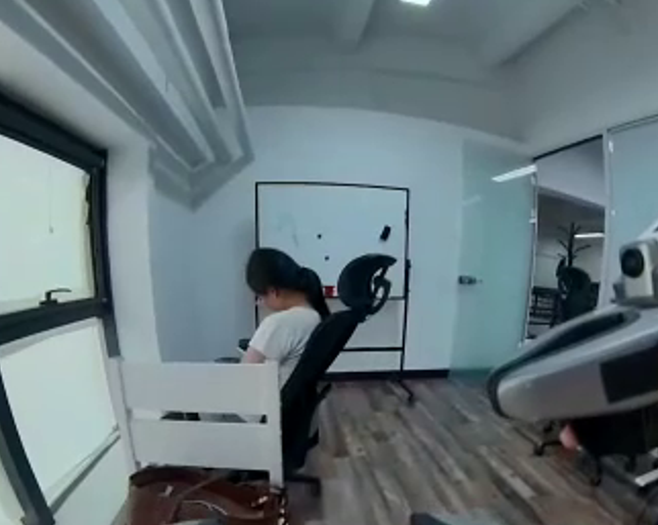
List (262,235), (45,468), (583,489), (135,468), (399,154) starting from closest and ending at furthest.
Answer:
1. (135,468)
2. (45,468)
3. (583,489)
4. (262,235)
5. (399,154)

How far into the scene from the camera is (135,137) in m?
1.510

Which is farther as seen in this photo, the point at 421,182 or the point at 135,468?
the point at 421,182

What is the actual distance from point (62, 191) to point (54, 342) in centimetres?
74.6

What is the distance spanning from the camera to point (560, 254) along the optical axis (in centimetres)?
293.5

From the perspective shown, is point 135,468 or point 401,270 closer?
point 135,468

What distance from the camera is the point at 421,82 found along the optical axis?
2778mm

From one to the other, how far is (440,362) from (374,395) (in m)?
0.731

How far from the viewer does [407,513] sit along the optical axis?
101.9cm

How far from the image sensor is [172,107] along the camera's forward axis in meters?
1.613

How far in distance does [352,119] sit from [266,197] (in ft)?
3.362

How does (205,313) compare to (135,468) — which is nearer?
(135,468)

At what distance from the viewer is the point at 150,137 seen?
165.1cm

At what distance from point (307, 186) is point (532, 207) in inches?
84.68

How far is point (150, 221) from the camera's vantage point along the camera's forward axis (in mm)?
1637

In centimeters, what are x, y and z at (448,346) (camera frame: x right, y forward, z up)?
(109.3, 263.5, -71.2)

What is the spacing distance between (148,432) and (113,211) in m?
1.517

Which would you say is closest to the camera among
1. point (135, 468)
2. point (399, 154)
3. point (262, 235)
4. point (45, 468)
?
point (135, 468)

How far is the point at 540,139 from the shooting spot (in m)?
2.780

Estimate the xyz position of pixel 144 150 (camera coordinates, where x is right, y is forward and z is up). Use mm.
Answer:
(-1006, 1617, 685)

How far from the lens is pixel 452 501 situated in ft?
3.571

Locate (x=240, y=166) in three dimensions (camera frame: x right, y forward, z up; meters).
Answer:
(-0.697, 2.507, 0.795)

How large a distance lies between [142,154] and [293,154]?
1223mm
